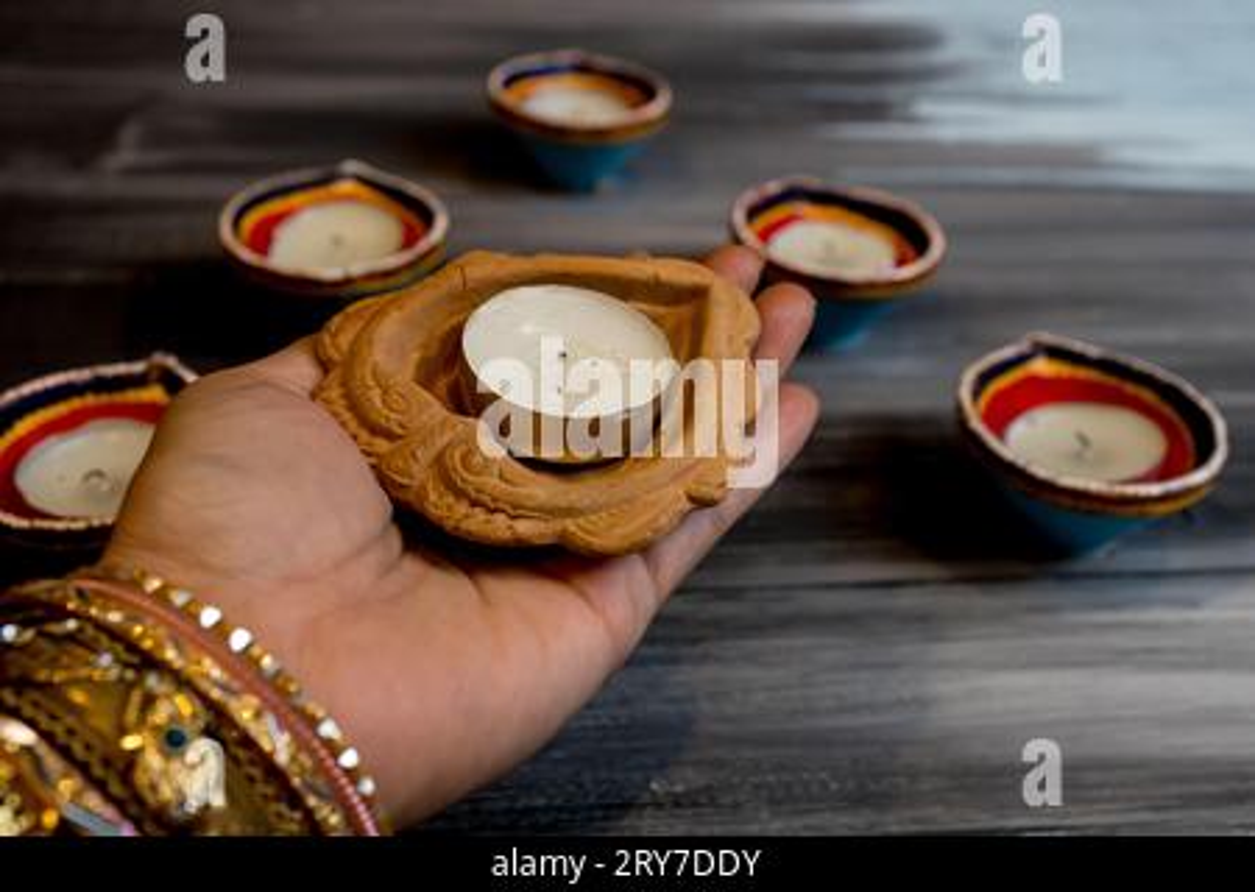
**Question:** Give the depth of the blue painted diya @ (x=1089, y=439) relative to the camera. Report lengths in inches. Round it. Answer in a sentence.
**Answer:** In camera coordinates, the blue painted diya @ (x=1089, y=439) has a depth of 16 inches.

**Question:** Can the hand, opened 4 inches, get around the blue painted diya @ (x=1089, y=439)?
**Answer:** yes

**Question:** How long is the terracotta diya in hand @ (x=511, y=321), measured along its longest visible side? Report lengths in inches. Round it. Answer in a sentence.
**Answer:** End to end, the terracotta diya in hand @ (x=511, y=321) spans about 3 inches.

